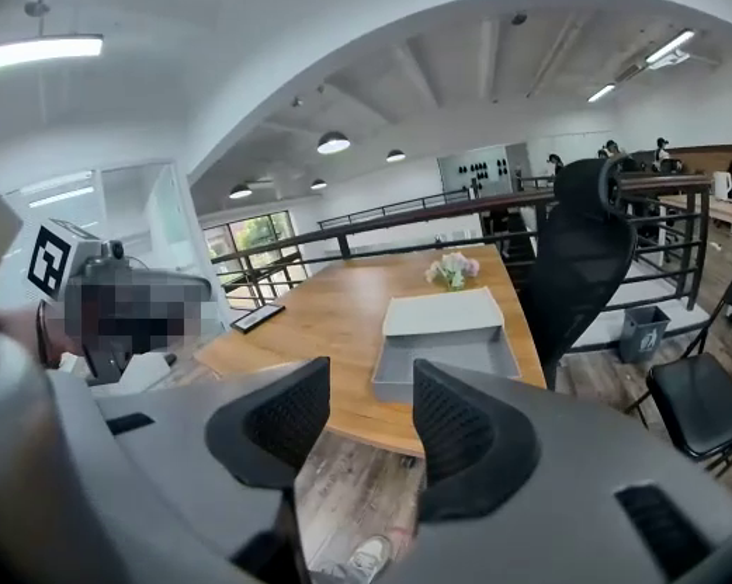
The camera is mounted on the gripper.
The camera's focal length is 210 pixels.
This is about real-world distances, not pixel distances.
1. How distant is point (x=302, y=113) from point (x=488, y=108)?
Estimated: 4.42 meters.
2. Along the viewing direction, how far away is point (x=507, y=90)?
It's roughly 2.88 meters from the lens.
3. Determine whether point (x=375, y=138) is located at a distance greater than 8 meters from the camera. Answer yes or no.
no
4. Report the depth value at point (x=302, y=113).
It's 3.14 meters away.
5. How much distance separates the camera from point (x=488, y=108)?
Around 3.56 meters.
